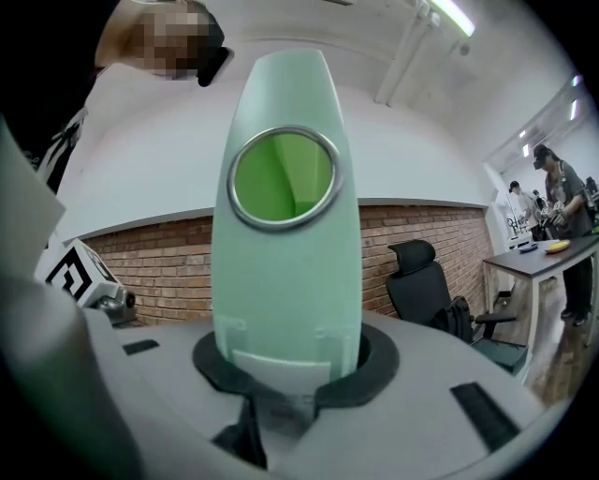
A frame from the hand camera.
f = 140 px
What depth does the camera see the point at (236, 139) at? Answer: Approximately 0.063 m
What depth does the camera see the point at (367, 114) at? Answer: Approximately 1.023 m
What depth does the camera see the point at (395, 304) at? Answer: Approximately 0.489 m
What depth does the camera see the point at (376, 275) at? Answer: Approximately 0.745 m
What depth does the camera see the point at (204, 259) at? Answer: Approximately 0.669 m
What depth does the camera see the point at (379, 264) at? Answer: Approximately 0.765 m
